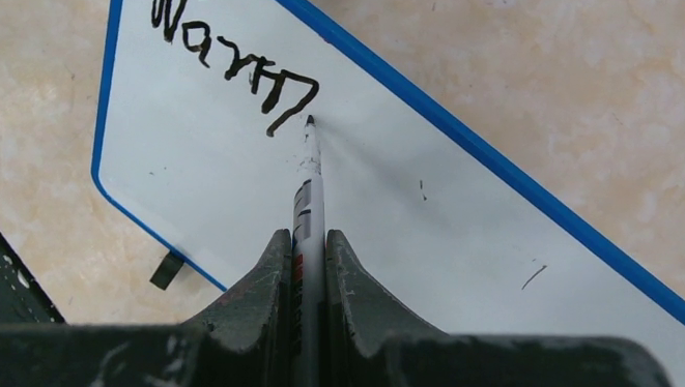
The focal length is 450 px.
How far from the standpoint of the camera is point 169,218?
0.288 metres

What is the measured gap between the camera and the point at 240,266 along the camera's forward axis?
0.945 feet

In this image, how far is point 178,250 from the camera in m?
0.308

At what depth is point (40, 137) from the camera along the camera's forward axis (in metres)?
0.315

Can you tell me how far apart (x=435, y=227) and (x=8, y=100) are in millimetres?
316

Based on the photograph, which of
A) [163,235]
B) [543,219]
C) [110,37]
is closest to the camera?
[543,219]

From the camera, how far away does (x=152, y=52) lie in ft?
0.649

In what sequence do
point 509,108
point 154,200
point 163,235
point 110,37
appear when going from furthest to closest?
point 509,108
point 163,235
point 154,200
point 110,37

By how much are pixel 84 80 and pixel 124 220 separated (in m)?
0.108

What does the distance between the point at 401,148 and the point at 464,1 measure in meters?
0.219

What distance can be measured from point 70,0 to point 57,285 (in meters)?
0.209

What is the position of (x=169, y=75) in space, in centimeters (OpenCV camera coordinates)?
(-8.1, -5.6, 20.5)

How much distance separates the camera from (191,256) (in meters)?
0.306

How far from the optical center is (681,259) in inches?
14.42

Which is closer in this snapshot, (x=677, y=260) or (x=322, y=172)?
(x=322, y=172)

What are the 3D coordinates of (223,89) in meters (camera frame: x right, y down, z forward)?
(-0.054, -0.047, 0.199)

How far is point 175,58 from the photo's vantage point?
19.6 centimetres

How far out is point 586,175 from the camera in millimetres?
356

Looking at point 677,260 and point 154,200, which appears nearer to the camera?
point 154,200

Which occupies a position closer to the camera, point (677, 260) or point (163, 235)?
point (163, 235)

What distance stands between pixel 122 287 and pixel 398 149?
248mm

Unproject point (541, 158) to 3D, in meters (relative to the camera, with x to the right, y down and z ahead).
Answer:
(0.154, -0.027, 0.352)

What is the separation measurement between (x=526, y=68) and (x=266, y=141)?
23.8 cm
